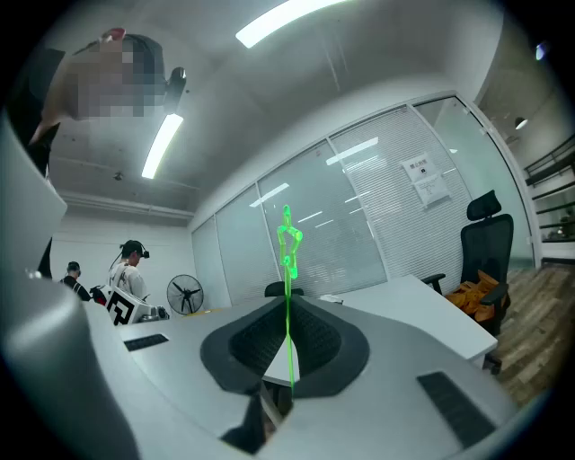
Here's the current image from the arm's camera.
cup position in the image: Not in frame
